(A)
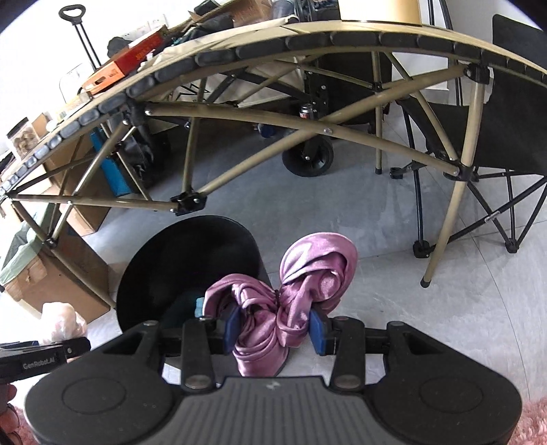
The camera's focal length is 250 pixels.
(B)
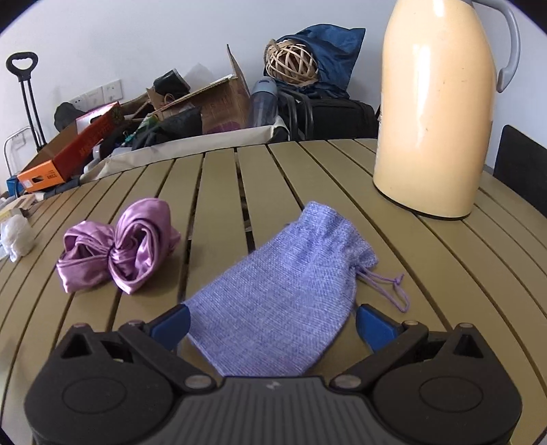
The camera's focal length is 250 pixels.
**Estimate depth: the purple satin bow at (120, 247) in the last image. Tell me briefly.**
It's roughly 6.8 inches from the lens.

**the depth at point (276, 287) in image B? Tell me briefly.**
Somewhere near 7.1 inches.

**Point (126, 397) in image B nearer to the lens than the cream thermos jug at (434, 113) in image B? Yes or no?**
yes

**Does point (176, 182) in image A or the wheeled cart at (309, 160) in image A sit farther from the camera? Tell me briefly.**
That's point (176, 182) in image A.

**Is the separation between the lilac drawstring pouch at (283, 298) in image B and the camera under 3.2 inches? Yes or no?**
no

